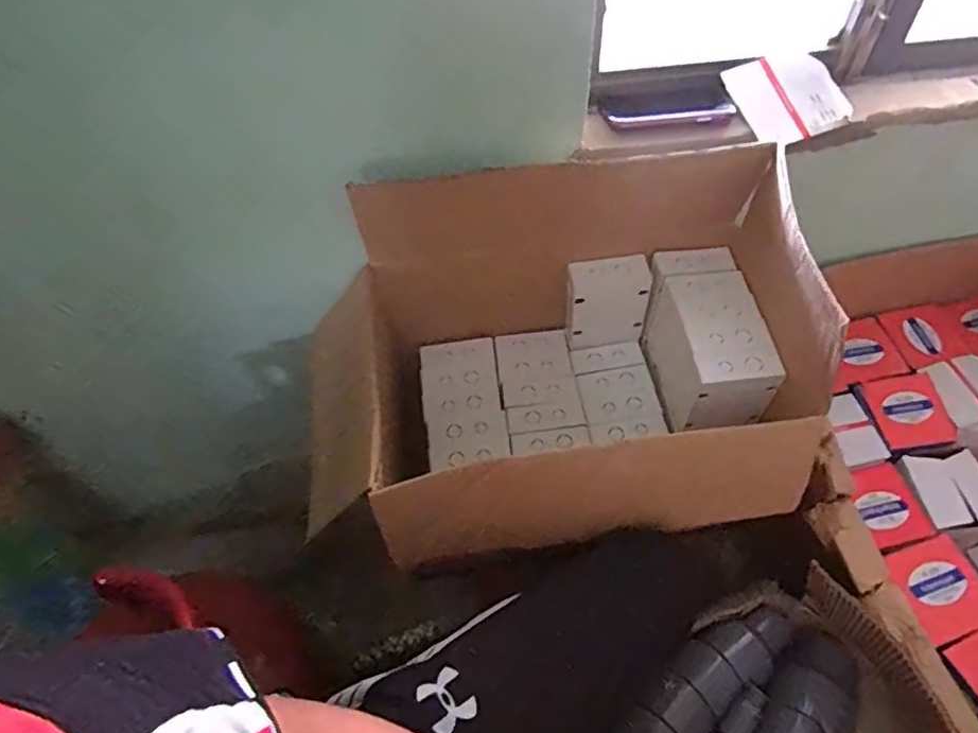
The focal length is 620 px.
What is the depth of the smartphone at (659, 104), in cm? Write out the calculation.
Edges: (598, 112), (731, 100)
Actual span across the view ≈ 15.6 cm
Apparent span = √((731 − 598)² + (112 − 100)²) = 134 px
Depth = focal length × actual span / apparent span = 620 × 15.6 / 134 = 72.2 cm
